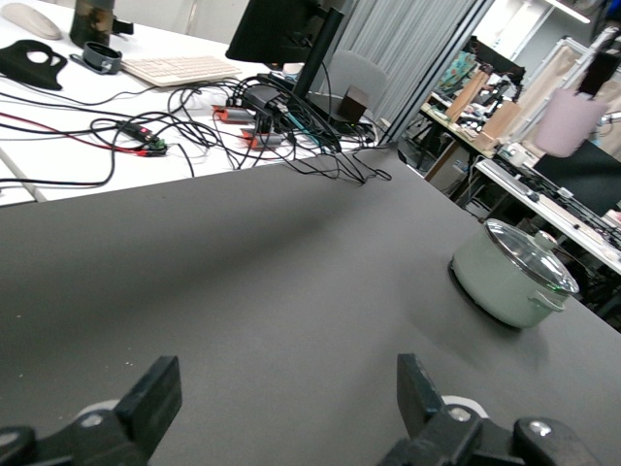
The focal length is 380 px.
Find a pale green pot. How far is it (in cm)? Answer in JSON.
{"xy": [495, 292], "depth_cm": 79.3}
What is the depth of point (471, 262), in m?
0.838
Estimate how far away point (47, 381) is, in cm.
33.3
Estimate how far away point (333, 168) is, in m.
1.021
